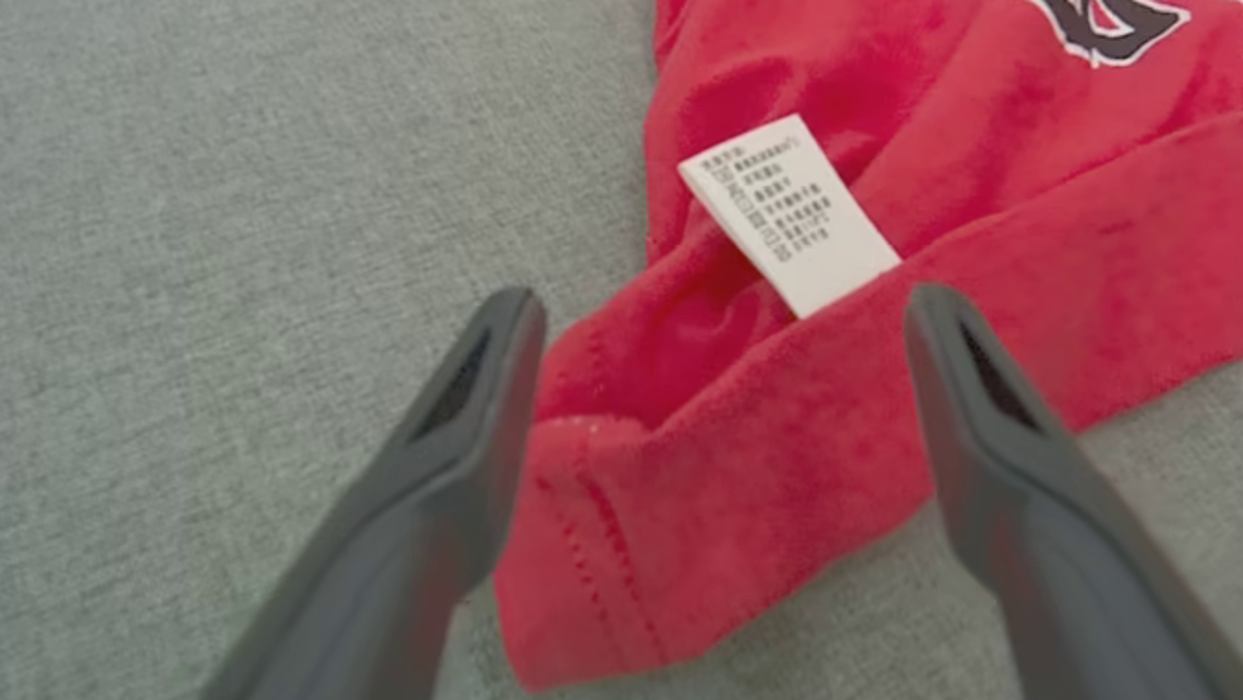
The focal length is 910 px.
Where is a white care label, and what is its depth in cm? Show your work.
Pixel: (790, 212)
Endpoints: (735, 139), (845, 295)
Apparent size = sqrt((845 - 735)**2 + (295 - 139)**2) = 191 px
Physical size ~ 3.1 cm
Distance from the camera = focal length * physical size / apparent size = 910 * 3.1 / 191 = 14.8 cm
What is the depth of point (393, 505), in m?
0.075
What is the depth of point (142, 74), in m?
0.197
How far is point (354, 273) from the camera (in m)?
0.164
